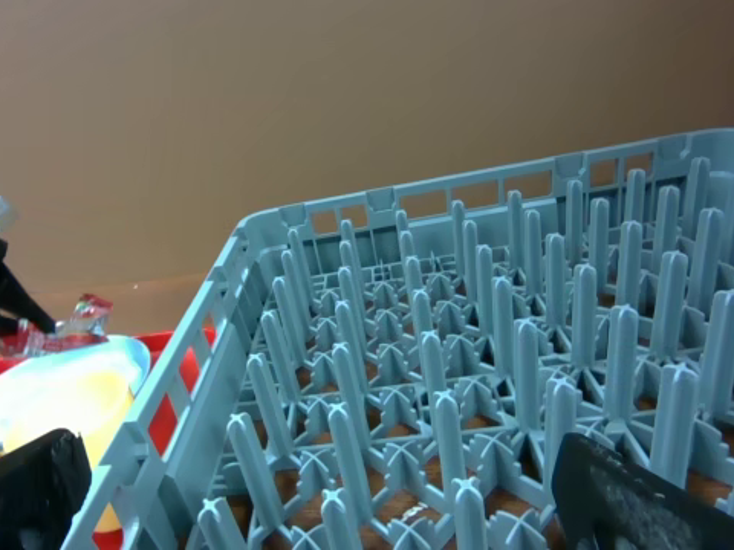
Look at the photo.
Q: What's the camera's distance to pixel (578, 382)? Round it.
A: About 36 cm.
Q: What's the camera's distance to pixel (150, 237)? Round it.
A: About 65 cm.
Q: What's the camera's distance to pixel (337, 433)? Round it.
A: About 26 cm.
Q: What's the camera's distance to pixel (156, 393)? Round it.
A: About 27 cm.
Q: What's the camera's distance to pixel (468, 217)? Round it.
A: About 51 cm.
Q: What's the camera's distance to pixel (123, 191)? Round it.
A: About 62 cm.
